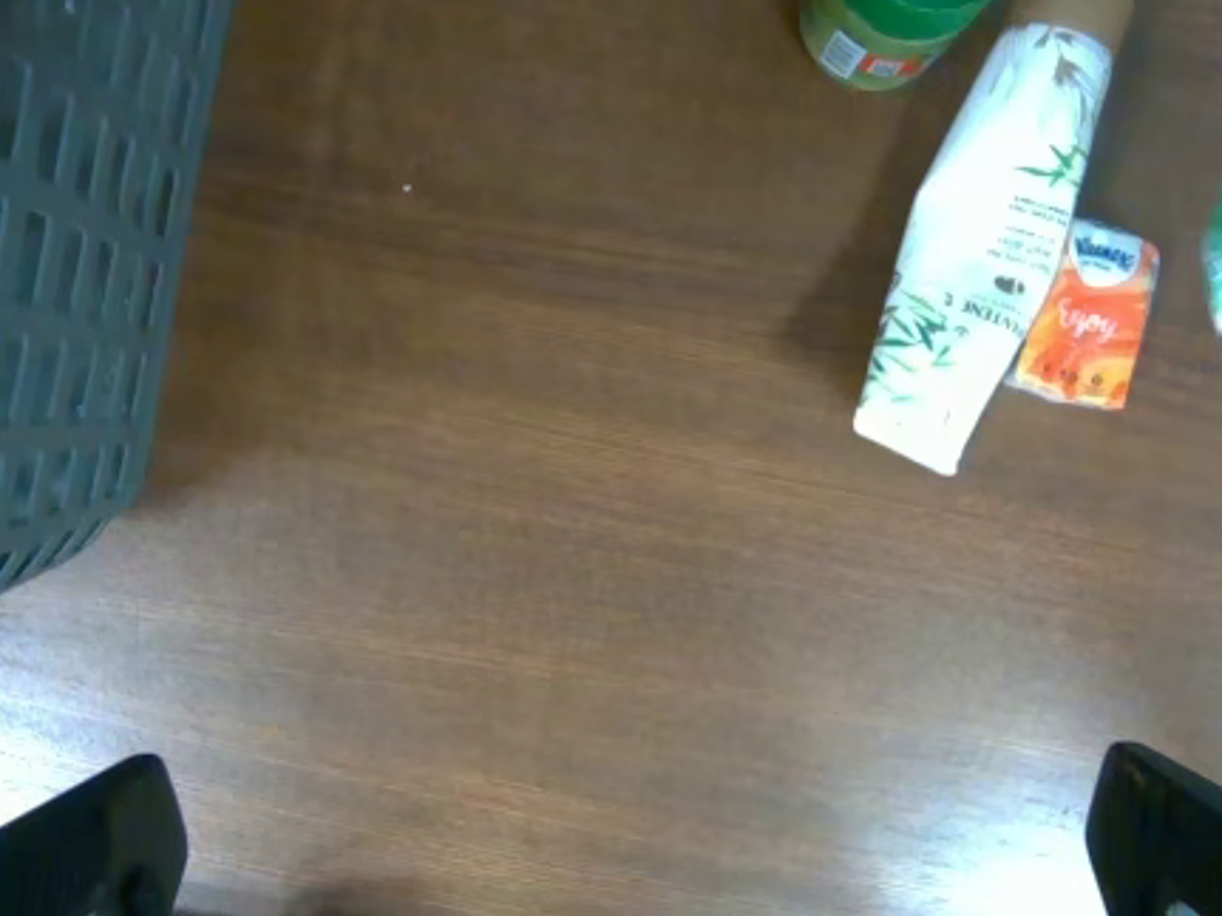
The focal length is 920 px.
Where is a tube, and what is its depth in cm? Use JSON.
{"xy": [1002, 185], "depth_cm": 38.6}
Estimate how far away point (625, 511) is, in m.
0.421
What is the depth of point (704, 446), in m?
0.421
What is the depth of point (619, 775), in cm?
42.7
